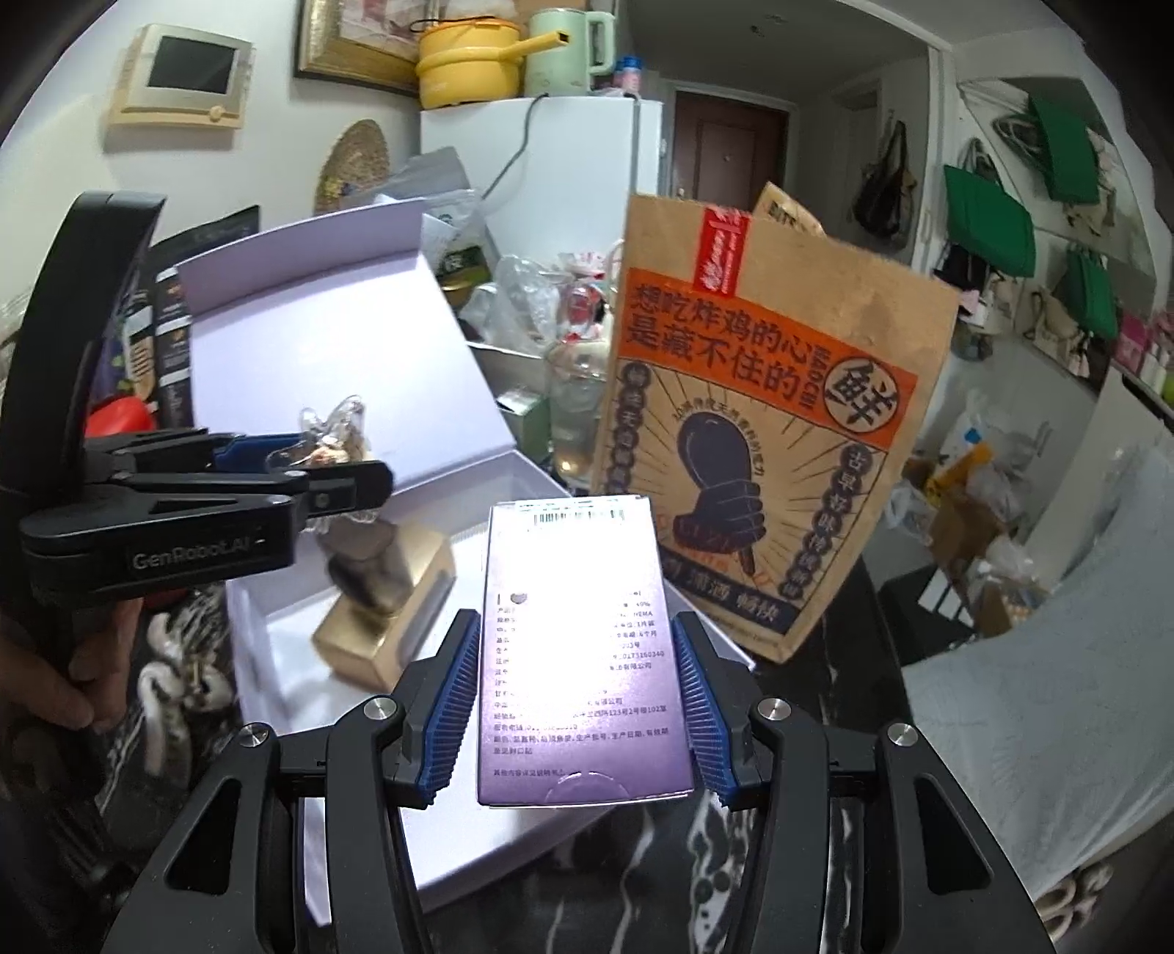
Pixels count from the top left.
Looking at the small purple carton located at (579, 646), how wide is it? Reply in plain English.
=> 0.05m
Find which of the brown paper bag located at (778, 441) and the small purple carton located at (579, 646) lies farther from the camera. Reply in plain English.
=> The brown paper bag is further away.
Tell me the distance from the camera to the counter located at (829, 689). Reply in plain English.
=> Roughly 0.23m.
